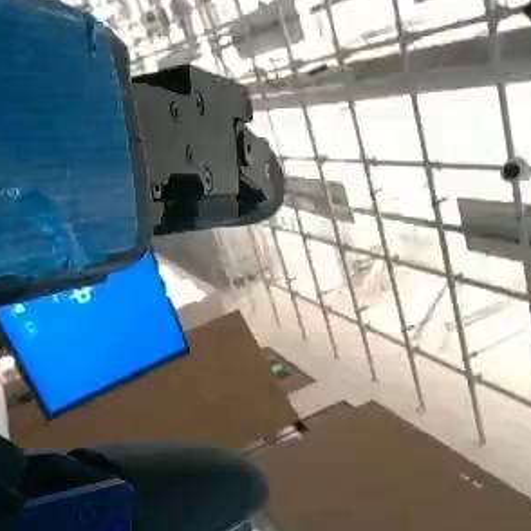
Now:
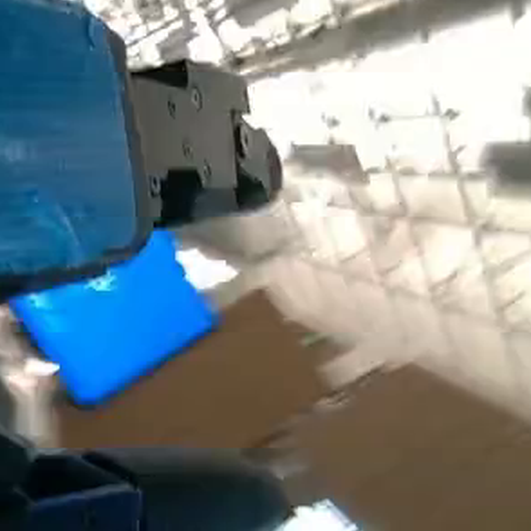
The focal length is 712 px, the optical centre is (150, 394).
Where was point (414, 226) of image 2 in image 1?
[393, 268]
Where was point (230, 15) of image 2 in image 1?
[234, 43]
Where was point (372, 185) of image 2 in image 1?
[357, 223]
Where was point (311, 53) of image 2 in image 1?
[309, 90]
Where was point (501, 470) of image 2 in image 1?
[451, 515]
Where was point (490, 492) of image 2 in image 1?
out of view
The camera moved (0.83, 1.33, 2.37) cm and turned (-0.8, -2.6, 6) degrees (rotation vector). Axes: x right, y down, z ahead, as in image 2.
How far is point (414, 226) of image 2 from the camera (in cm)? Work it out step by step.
In image 1: (393, 268)
Lens distortion: small
With the camera's turn undone = (393, 268) rotated by (0.8, 2.6, -6) degrees = (415, 229)
Parallax in y = 229 - 226 = 3 px, too small to triangulate
Estimated depth ≈ 398.7 cm
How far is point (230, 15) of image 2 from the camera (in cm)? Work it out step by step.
In image 1: (234, 43)
Lens distortion: small
With the camera's turn undone = (234, 43) rotated by (0.8, 2.6, -6) degrees = (229, 20)
Parallax in y = 20 - 15 = 5 px, too small to triangulate
Estimated depth ≈ 444.3 cm
